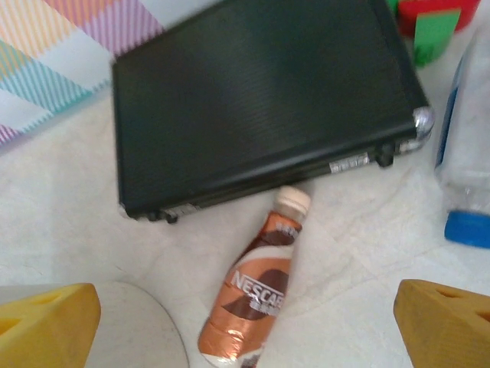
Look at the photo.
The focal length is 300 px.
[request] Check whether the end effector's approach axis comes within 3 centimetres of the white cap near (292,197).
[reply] no
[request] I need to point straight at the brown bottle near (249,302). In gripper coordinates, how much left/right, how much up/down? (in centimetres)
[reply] right by 0.4 centimetres and down by 12.0 centimetres
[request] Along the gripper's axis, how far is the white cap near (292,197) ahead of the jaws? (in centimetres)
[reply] roughly 17.5 centimetres
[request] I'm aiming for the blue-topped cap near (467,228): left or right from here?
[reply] right
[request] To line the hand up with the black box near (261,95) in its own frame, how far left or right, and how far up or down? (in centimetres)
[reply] right by 1.5 centimetres and up by 2.6 centimetres
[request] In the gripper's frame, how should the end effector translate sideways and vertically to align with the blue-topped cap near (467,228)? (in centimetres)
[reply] right by 15.9 centimetres and down by 4.9 centimetres
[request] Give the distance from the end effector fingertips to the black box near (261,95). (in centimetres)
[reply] roughly 21.0 centimetres
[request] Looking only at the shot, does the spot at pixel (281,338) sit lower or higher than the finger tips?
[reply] lower
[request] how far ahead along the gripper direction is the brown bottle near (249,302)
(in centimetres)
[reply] roughly 10.8 centimetres
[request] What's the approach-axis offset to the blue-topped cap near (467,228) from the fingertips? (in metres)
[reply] roughly 0.110 metres
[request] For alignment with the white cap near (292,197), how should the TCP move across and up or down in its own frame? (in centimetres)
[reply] right by 4.4 centimetres and down by 6.0 centimetres
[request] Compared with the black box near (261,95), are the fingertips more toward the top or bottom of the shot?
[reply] bottom
